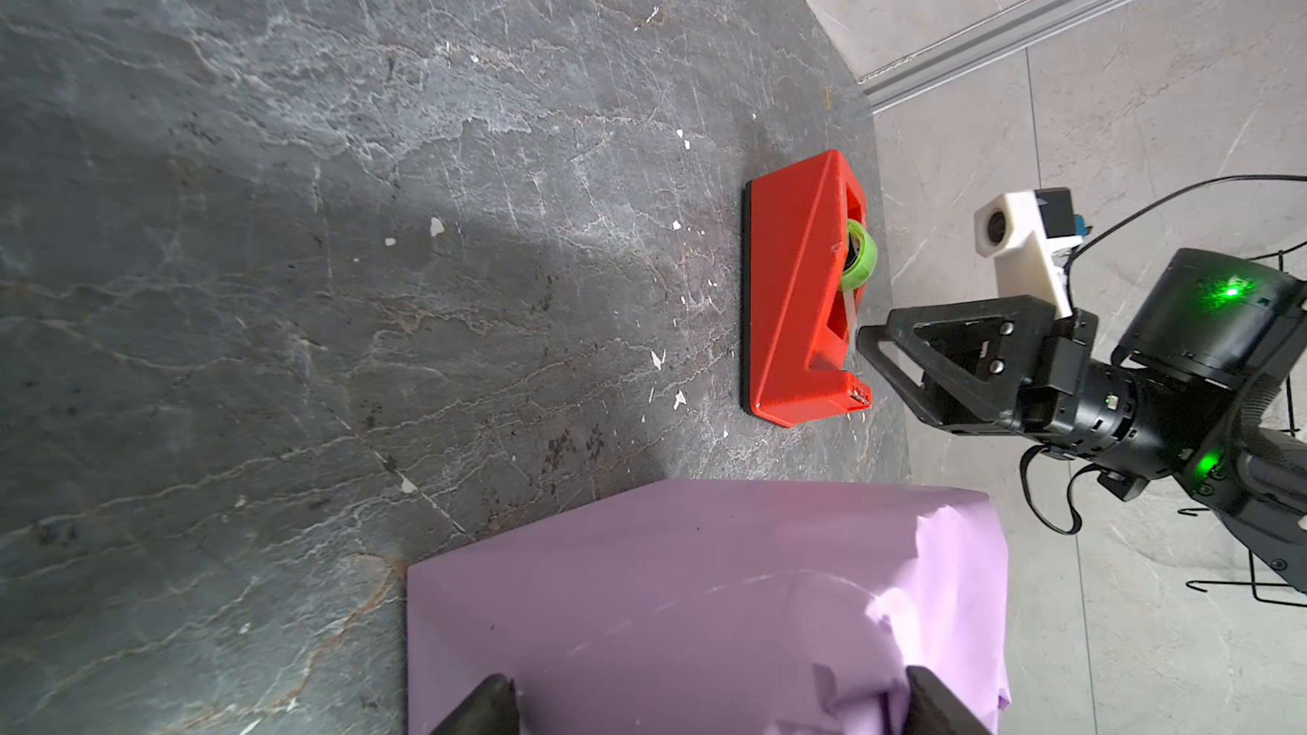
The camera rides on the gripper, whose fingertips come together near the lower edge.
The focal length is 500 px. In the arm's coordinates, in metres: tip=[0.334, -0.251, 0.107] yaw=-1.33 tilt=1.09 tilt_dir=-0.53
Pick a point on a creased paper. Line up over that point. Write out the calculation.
Creased paper: pixel (688, 616)
Spot straight below the gripper: (699, 709)
Offset right in the picture ≈ -0.006 m
Offset up in the picture ≈ 0.017 m
Picture right, in the arm's axes = (cos(yaw), sin(yaw)) = (cos(-1.33), sin(-1.33)) = (0.238, -0.971)
Picture up, in the arm's axes = (-sin(yaw), cos(yaw)) = (0.971, 0.238)
Move = offset right × picture right + offset up × picture up = -0.006 × (0.238, -0.971) + 0.017 × (0.971, 0.238) = (0.015, 0.010) m
Target = tip + move = (0.334, -0.251) + (0.015, 0.010) = (0.349, -0.241) m
Length of the move = √(0.015² + 0.010²) = 0.018 m
Lined up already (within 0.02 m)? 0.018 < 0.02, so yes
